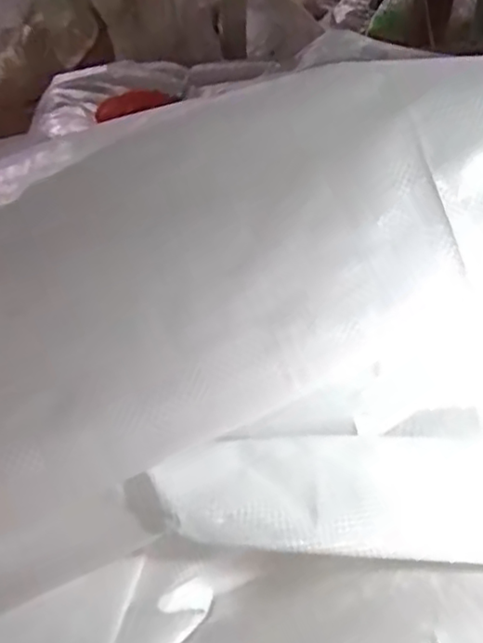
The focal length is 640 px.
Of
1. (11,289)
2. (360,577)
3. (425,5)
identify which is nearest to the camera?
(11,289)

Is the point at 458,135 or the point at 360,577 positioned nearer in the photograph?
the point at 458,135

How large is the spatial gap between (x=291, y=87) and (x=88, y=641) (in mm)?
278

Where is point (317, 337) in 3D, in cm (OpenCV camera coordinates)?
(3.2, 0.6, 27.2)

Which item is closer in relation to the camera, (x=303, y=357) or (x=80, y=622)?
(x=303, y=357)

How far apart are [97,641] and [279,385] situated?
6.30 inches

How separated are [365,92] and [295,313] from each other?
0.104m

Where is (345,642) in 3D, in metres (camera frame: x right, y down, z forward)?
(0.049, 0.145, 0.311)

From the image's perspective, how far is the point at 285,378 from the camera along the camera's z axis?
0.275m

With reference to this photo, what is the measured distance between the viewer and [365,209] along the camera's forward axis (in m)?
0.269

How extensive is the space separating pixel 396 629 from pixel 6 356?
0.208 meters

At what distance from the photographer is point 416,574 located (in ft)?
1.000

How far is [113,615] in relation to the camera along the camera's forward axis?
335 mm

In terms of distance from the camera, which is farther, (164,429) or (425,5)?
(425,5)

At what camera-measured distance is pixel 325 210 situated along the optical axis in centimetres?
27.2

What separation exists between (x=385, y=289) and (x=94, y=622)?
21.1 centimetres

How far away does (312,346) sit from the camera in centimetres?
27.3

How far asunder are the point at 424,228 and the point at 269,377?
0.297ft

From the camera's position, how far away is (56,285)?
0.936 ft

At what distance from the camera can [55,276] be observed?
28.6cm

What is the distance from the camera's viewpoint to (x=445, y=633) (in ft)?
0.930

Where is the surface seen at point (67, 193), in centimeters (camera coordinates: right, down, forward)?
(-7.8, -5.8, 29.3)

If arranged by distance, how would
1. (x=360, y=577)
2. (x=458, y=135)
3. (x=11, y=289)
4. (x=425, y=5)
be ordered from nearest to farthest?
(x=458, y=135), (x=11, y=289), (x=360, y=577), (x=425, y=5)
